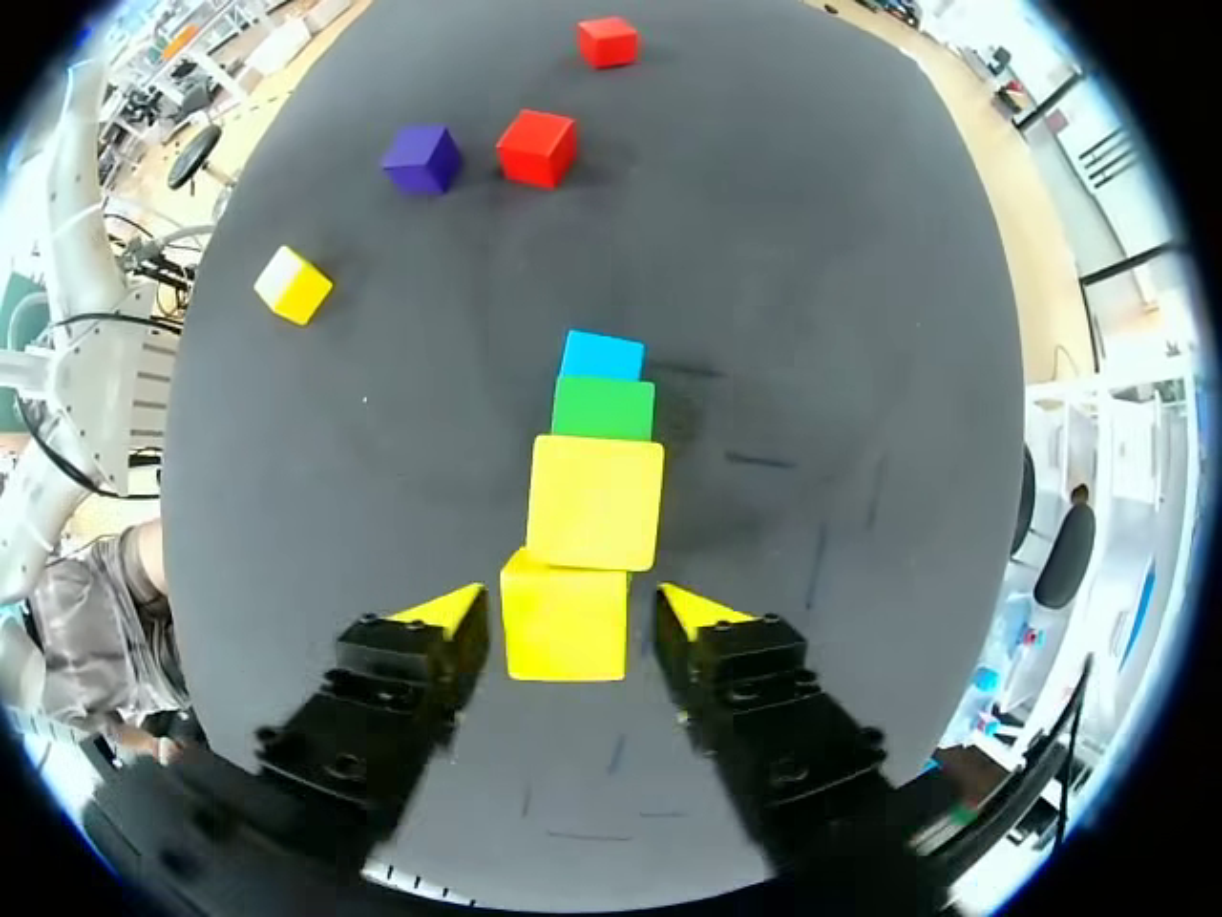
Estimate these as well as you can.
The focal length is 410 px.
(1) How wide must the gripper open to fit around the yellow cube at (596,488)?
Solution: 29 mm
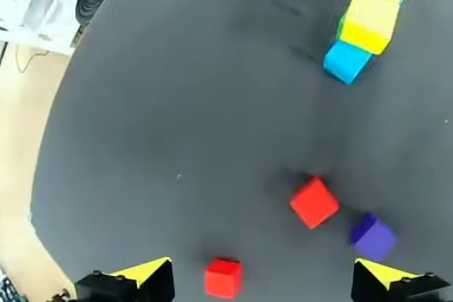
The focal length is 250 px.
(2) How wide must the gripper open to fit around the red cube at (314,202)?
Solution: 32 mm
